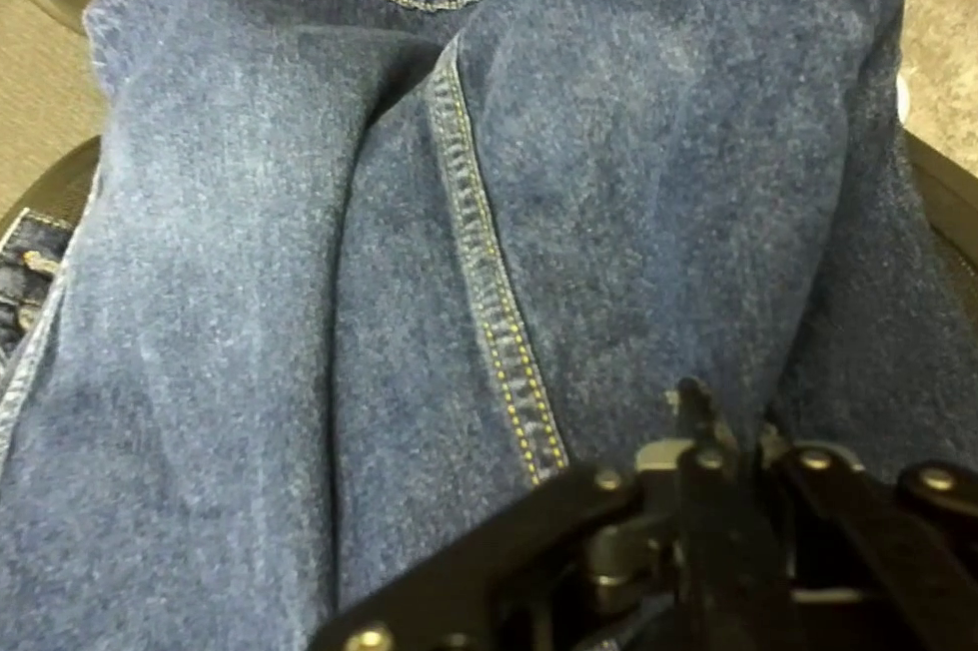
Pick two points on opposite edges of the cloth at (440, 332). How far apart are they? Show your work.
True size ≈ 29.4 cm
Opposite edges: (28, 332), (970, 332)
Size in pixels = 970 - 28 = 942 px
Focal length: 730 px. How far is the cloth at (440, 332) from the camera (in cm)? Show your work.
Distance = focal length · true size / size in pixels = 730 · 29.4 / 942 = 22.8 cm
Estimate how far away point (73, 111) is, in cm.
113.6
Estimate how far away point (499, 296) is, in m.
0.20
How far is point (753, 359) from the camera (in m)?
0.17
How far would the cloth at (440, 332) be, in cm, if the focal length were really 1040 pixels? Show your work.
Distance = focal length · true size / size in pixels = 1040 · 29.4 / 942 = 32.5 cm
